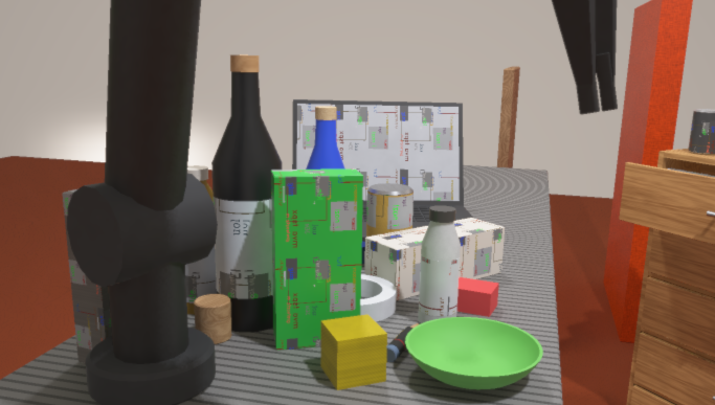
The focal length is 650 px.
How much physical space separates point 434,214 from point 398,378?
192 millimetres

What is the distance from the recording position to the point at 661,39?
2162 millimetres

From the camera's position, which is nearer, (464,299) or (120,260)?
(120,260)

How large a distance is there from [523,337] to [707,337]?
3.806 feet

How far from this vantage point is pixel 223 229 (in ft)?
2.334

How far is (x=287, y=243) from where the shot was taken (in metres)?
0.663

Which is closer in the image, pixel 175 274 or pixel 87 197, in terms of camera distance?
pixel 87 197

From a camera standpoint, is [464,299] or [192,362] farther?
[464,299]

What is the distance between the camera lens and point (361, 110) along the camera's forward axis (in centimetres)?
131.9

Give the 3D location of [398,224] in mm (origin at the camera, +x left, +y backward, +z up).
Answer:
(-57, -906, -31)

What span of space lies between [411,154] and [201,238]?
783mm

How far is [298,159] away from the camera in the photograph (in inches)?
51.34

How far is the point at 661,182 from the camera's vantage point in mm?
1475

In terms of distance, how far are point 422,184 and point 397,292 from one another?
1.691ft

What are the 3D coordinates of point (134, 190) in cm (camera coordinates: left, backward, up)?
(18.2, -54.0, 0.9)

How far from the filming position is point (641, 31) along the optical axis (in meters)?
2.533

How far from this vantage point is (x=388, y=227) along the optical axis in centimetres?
90.5
